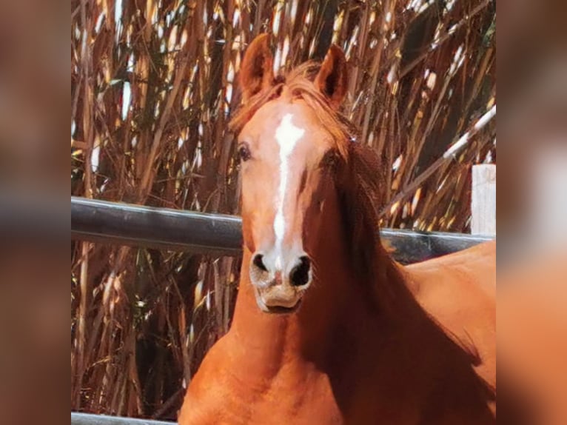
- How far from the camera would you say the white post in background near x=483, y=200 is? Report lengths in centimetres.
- 396 centimetres from the camera.
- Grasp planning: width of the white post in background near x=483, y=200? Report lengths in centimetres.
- The white post in background near x=483, y=200: about 9 centimetres.
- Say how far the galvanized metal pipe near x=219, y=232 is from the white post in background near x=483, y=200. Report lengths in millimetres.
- Just about 999 millimetres.
